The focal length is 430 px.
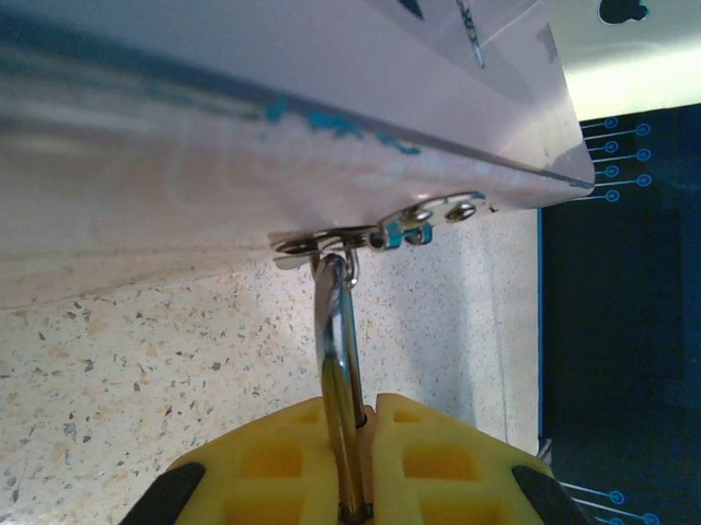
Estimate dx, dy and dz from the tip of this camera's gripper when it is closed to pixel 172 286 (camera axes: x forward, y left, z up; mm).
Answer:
(54, 63, 26)

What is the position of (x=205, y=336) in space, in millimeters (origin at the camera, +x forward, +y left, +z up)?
(158, 54, -28)

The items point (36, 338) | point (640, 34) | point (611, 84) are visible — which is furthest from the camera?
point (611, 84)

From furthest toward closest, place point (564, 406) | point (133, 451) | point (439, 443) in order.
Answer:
point (564, 406)
point (133, 451)
point (439, 443)

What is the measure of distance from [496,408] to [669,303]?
0.322 metres

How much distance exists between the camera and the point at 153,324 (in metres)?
0.142

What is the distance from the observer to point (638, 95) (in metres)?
0.442

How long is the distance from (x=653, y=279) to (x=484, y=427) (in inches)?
14.26

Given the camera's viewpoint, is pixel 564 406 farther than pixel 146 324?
Yes

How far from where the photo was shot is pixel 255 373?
0.581 feet

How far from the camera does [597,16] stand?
16.39 inches

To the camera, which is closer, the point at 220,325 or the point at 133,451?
the point at 133,451

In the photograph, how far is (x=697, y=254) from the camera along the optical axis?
555 mm

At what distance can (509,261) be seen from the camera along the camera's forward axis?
48.7 centimetres

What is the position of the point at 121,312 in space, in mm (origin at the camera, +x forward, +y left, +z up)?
(133, 72, -16)

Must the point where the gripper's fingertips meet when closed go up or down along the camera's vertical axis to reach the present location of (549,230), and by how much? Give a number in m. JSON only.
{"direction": "up", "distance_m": 0.084}

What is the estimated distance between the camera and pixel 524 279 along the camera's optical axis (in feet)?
1.760

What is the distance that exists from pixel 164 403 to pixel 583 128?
702 millimetres

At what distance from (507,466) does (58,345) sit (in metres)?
0.120

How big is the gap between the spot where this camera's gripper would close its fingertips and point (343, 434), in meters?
0.028

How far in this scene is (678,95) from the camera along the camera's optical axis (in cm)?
43.5

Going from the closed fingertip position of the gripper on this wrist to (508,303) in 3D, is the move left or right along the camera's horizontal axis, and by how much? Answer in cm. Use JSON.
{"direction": "right", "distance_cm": 17.7}

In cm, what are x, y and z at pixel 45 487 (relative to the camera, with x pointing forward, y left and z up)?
(11.6, 8.4, -6.2)

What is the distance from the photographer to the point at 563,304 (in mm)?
644

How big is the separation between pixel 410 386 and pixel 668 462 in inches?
19.55

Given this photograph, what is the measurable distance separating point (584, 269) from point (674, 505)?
1.063 ft

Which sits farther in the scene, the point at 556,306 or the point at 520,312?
the point at 556,306
